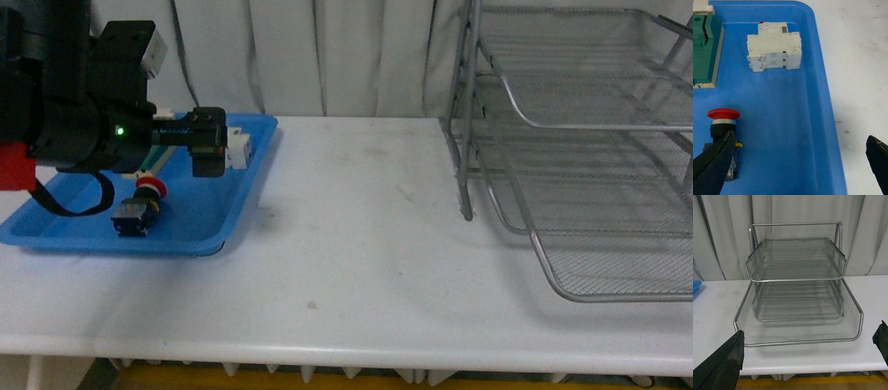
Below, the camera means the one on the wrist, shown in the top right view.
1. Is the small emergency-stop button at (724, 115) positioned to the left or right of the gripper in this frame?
left
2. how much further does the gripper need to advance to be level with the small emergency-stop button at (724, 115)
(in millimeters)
approx. 74mm
